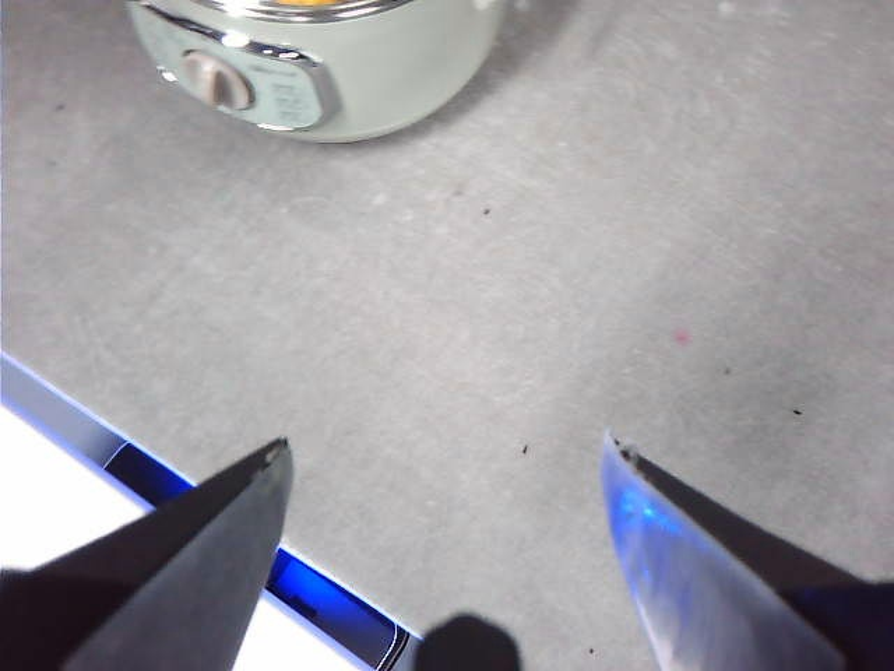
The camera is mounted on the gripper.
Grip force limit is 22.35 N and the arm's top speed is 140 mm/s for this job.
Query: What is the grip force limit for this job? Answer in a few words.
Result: 22.35 N
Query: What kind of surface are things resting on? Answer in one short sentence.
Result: They are on a plain grey surface with a few small dark specks.
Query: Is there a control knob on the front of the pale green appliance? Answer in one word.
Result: Yes
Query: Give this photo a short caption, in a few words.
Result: Gripper near a pale green cooker
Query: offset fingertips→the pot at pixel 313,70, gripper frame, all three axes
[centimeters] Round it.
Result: Travel 8 cm left, 8 cm up and 26 cm forward.
